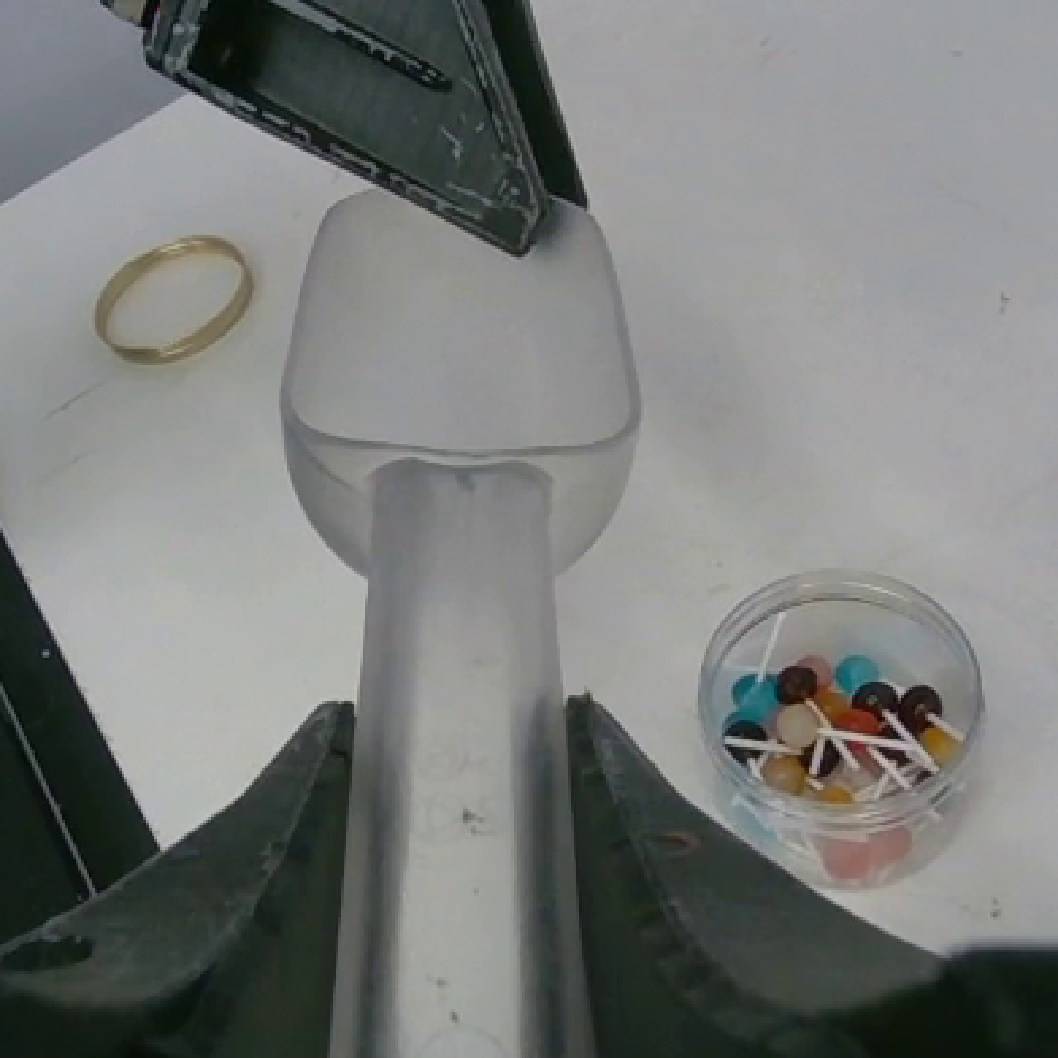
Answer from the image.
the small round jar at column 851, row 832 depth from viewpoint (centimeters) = 35.9
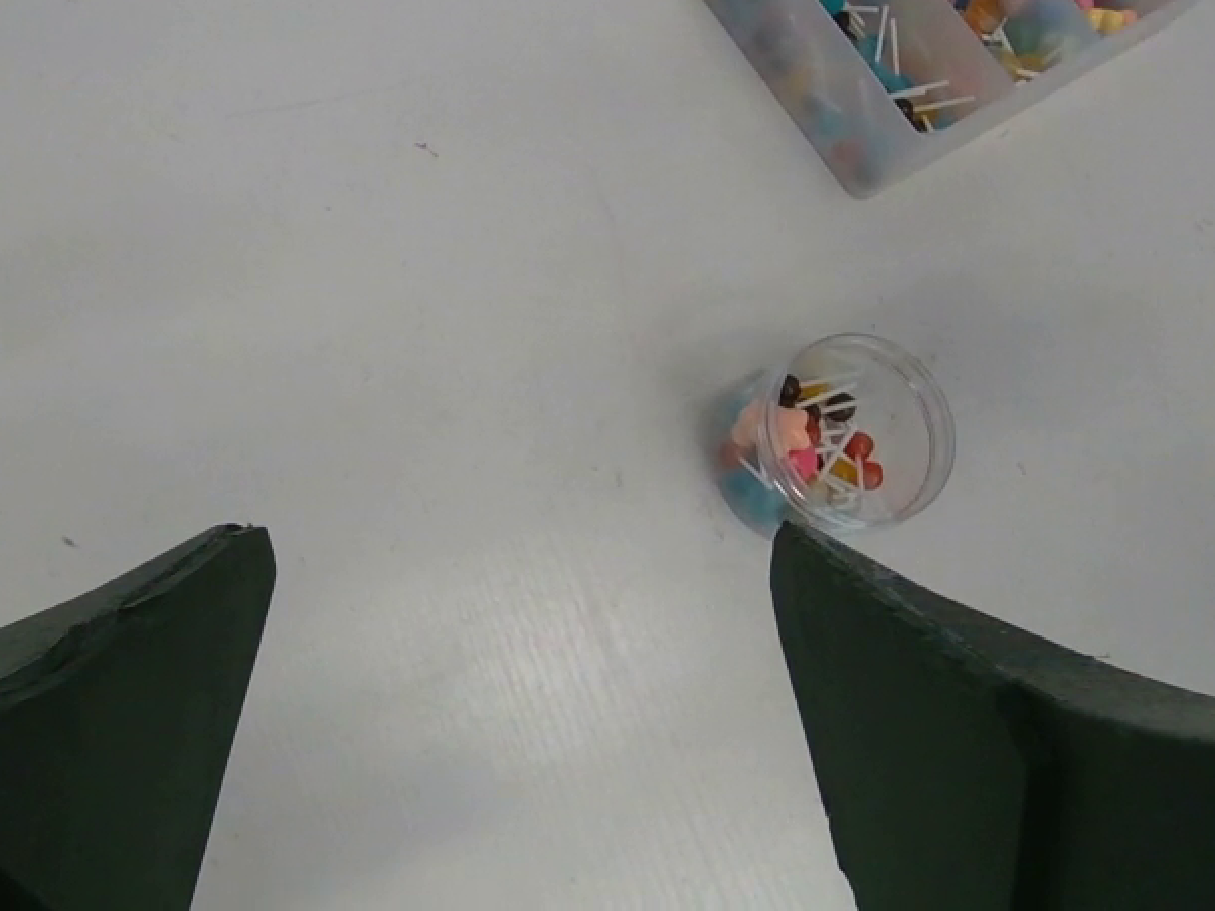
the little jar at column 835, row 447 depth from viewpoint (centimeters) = 37.5
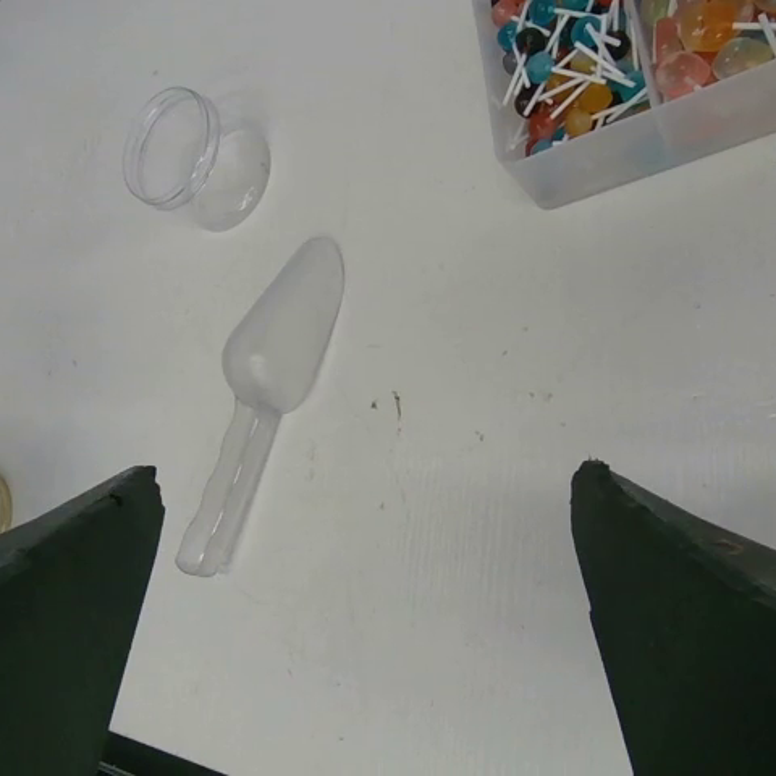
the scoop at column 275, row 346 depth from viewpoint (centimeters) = 44.2
